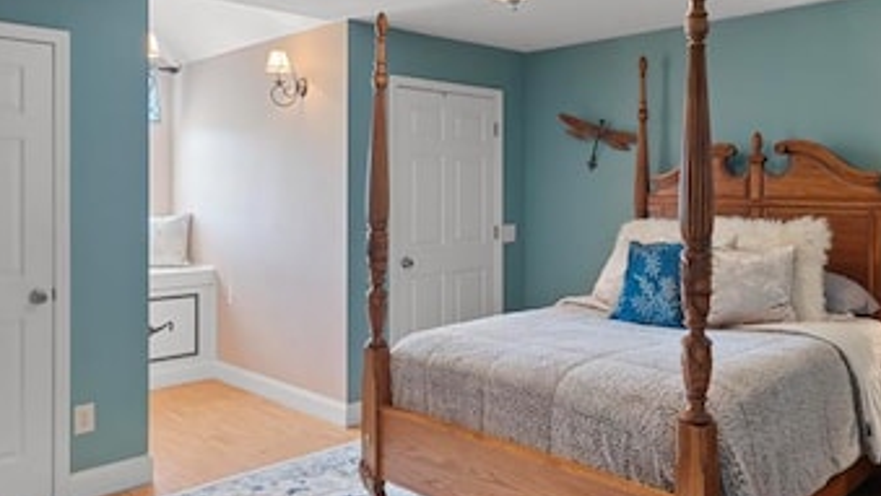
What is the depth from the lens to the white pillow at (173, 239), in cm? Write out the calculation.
Edges: (171, 213), (171, 267)
True size across the view ≈ 39.3 cm
Size in the image = 267 - 213 = 54 px
Focal length ≈ 780 px
Depth = focal length · true size / size in the image = 780 · 39.3 / 54 = 567.7 cm
